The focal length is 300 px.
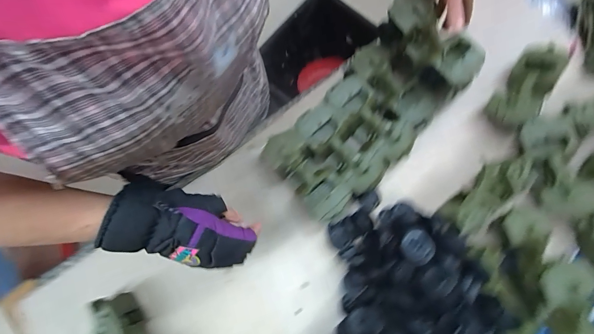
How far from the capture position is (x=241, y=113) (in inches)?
20.56

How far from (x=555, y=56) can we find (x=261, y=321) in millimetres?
738

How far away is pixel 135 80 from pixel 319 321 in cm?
49.7

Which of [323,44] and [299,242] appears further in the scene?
[323,44]

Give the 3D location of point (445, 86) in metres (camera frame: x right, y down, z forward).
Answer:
(0.261, -0.142, 0.526)

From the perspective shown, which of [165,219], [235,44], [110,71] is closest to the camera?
[110,71]

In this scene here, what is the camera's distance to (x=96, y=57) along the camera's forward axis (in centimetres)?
17.9

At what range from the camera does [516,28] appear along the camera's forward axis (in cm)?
63.8

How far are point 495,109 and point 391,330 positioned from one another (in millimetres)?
446

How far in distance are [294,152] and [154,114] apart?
0.310m

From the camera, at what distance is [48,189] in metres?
0.316

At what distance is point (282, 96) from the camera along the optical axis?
41.17 inches

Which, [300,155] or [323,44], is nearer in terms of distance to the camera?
[300,155]

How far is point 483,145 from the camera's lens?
0.565 metres

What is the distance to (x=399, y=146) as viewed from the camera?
0.534 metres

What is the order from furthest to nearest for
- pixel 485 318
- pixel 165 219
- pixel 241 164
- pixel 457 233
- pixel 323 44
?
pixel 323 44, pixel 241 164, pixel 457 233, pixel 485 318, pixel 165 219

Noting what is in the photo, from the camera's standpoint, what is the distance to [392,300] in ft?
1.523

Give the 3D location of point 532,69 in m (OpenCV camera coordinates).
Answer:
(0.449, -0.185, 0.570)

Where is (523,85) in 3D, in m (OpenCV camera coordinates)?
(0.436, -0.156, 0.575)

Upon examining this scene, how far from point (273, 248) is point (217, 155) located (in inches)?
8.08

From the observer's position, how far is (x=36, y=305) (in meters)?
0.564

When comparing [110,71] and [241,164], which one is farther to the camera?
[241,164]

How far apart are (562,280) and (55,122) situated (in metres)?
0.629
